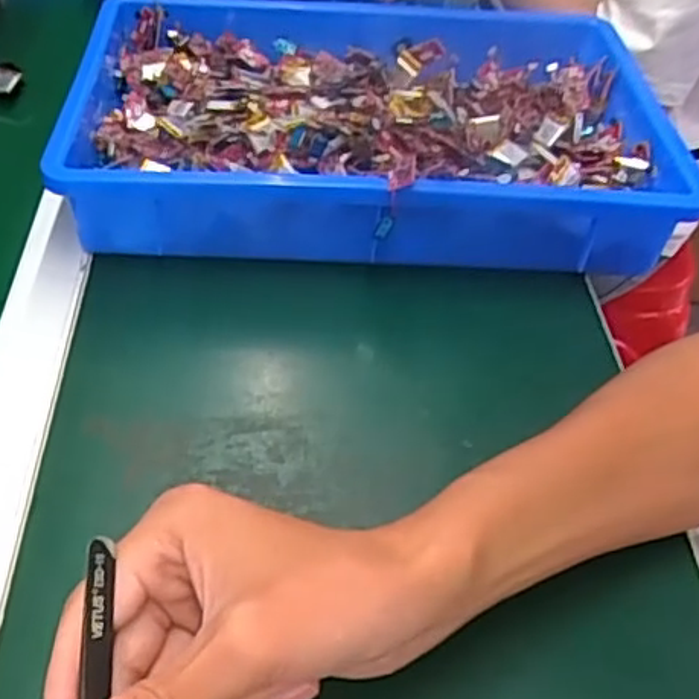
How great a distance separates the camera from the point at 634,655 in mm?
356

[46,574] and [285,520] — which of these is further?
[46,574]

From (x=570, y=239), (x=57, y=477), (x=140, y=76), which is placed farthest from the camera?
(x=140, y=76)

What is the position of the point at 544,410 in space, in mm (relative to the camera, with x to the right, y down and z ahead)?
(99, 31, 448)

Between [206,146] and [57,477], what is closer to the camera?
[57,477]

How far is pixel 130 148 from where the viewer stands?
0.524 m

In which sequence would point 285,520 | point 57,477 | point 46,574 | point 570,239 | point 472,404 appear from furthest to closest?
point 570,239 → point 472,404 → point 57,477 → point 46,574 → point 285,520

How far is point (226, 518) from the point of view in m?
0.289

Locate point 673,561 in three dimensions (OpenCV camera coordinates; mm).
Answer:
(139, 92, 381)

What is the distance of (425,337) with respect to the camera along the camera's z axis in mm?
482

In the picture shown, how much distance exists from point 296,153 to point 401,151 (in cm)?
6.5

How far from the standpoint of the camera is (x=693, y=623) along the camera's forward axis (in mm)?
367

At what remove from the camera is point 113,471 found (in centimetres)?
39.3

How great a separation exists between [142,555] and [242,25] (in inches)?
18.40

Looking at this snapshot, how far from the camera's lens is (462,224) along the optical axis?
485 mm

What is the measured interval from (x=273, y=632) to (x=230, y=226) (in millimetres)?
280

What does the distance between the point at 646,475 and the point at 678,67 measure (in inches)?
19.97

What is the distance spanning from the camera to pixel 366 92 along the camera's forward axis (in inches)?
22.11

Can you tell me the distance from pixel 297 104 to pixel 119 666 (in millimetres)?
359

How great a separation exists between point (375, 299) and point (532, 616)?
0.219 meters

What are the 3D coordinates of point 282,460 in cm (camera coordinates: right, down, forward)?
(-3.2, 5.3, 40.8)

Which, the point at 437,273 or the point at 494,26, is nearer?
the point at 437,273

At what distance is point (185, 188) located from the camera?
0.460m
